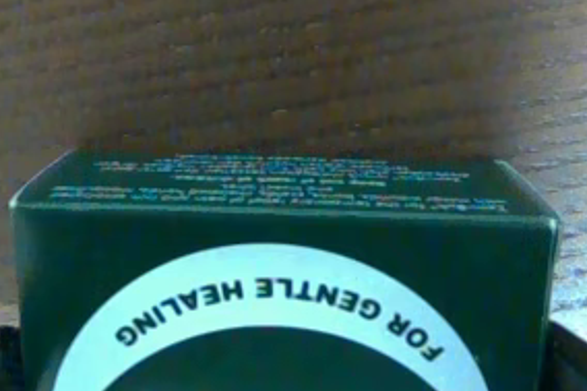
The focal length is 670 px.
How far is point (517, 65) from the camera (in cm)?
9.5
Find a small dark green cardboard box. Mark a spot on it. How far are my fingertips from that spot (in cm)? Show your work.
Where the fingertips would meet: at (254, 360), depth ≈ 9.5 cm
Small dark green cardboard box: at (286, 303), depth ≈ 7.4 cm
Ahead = object depth − fingertip depth = 7.4 − 9.5 = -2.1 cm
Right of the fingertips ≈ 0.4 cm
Down from the fingertips ≈ -1.4 cm
Total distance = √(ahead² + right² + down²) = √((-2.1)² + 0.4² + (-1.4)²) = 2.6 cm
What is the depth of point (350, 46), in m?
0.095
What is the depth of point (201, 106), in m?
0.098
